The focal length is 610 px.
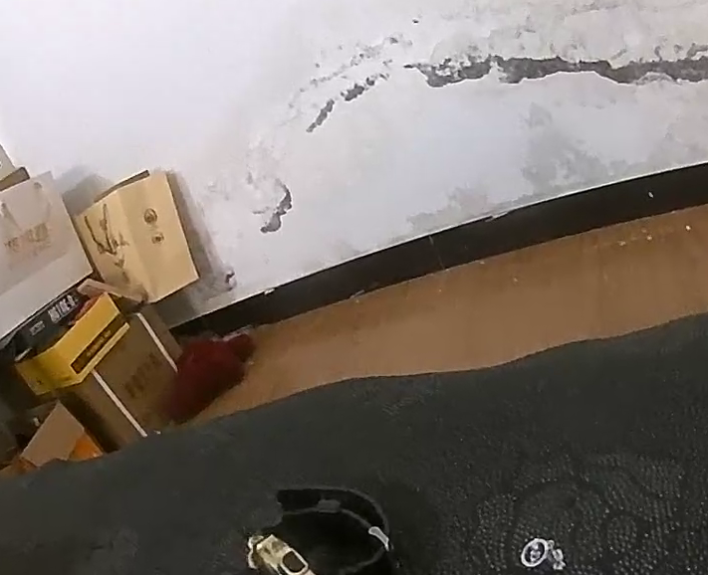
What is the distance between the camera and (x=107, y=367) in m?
1.491

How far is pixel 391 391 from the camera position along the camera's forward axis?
0.382 metres

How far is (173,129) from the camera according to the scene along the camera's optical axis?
1629 millimetres

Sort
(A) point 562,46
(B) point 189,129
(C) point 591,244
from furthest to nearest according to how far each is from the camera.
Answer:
(B) point 189,129 → (C) point 591,244 → (A) point 562,46

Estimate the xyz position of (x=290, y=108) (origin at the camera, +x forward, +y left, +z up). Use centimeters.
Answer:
(151.7, 17.7, 45.5)

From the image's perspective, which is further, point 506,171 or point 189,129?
point 189,129

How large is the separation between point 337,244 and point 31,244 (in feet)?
2.823

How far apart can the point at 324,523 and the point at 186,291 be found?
171.8 cm

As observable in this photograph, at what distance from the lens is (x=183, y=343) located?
179.1cm

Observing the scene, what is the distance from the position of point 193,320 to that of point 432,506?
1756mm

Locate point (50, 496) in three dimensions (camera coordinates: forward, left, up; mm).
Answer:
(528, 312, -183)

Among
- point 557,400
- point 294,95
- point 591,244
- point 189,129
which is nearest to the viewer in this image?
point 557,400

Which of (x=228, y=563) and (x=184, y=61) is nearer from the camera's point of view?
(x=228, y=563)

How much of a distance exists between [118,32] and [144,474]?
4.814 ft

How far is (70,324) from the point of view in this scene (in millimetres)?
1438

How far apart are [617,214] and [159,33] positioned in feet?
4.209

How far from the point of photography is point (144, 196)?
1631mm

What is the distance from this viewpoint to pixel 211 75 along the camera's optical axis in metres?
1.523

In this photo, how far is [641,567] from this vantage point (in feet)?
0.626

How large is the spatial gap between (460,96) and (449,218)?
0.317m

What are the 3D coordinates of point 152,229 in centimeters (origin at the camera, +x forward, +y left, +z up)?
(165.2, 56.7, 17.8)

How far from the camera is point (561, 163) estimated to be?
1383 millimetres

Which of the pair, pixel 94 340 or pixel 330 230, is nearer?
pixel 94 340
